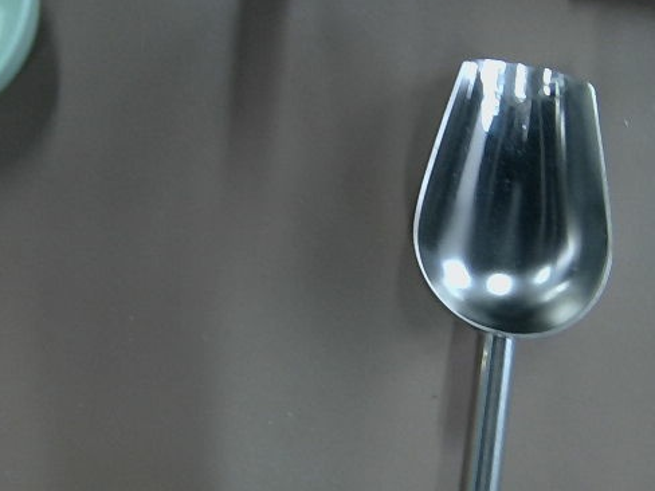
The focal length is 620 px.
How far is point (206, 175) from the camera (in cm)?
33.1
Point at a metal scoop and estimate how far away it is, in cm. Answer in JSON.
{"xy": [510, 219], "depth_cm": 31.4}
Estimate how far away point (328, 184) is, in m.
0.333
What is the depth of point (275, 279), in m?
0.334
